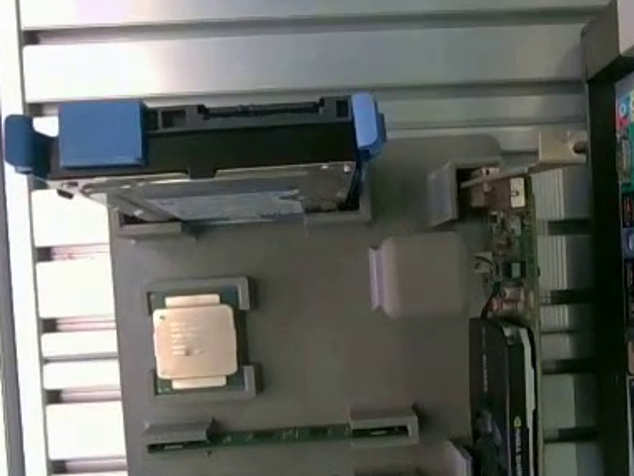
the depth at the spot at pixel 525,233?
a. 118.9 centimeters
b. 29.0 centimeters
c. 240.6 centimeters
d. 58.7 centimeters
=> b
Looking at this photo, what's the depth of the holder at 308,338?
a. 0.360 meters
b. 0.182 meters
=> a
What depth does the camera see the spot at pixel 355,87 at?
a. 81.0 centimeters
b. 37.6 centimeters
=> b
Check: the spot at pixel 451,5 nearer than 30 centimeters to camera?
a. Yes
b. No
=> b
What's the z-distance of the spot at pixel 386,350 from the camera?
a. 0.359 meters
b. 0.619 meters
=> a
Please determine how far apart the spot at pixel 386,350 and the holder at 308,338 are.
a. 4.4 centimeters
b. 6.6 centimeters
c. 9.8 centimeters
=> a
